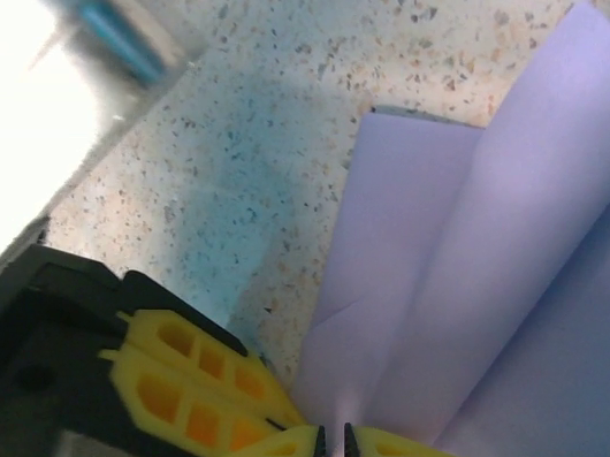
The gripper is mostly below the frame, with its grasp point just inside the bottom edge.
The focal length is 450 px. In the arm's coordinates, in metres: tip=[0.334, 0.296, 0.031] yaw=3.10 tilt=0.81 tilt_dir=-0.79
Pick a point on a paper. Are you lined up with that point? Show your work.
Paper: pixel (460, 221)
Spot straight below the gripper: (376, 430)
Error right in the picture ≈ 0.024 m
Error up in the picture ≈ 0.046 m
Picture right, in the arm's axes = (cos(yaw), sin(yaw)) = (cos(3.10), sin(3.10)) = (-0.999, 0.042)
Picture up, in the arm's axes = (-sin(yaw), cos(yaw)) = (-0.042, -0.999)
Move = error right × picture right + error up × picture up = 0.024 × (-0.999, 0.042) + 0.046 × (-0.042, -0.999) = (-0.026, -0.045) m
Target = tip + move = (0.334, 0.296) + (-0.026, -0.045) = (0.308, 0.251) m
Distance to move = √((-0.026)² + (-0.045)²) = 0.052 m
Lined up (within 0.02 m)? 0.052 ≥ 0.02, so no
